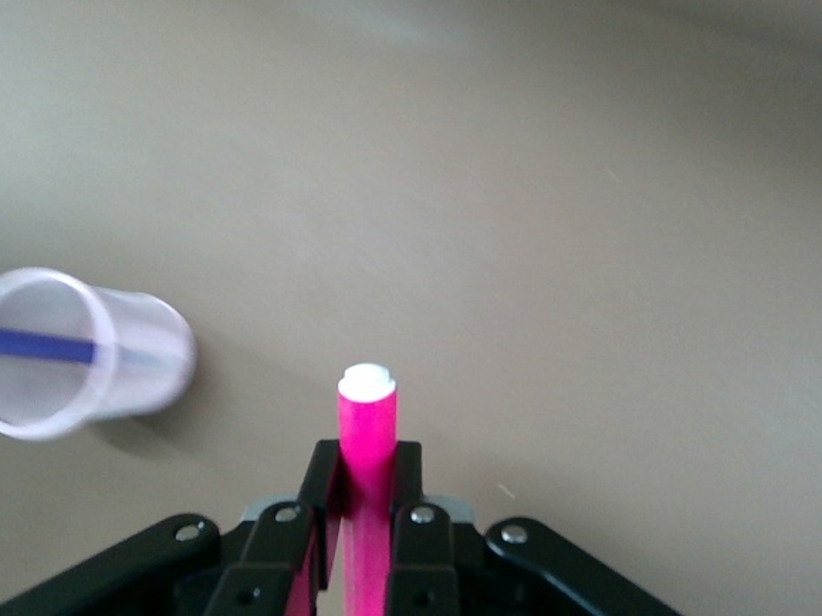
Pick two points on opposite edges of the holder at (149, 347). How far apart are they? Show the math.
Actual size ≈ 8.3 cm
Edges: (73, 277), (73, 430)
Size in the image = 430 - 277 = 153 px
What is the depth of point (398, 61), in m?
0.405
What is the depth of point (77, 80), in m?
0.431
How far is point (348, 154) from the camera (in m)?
0.398
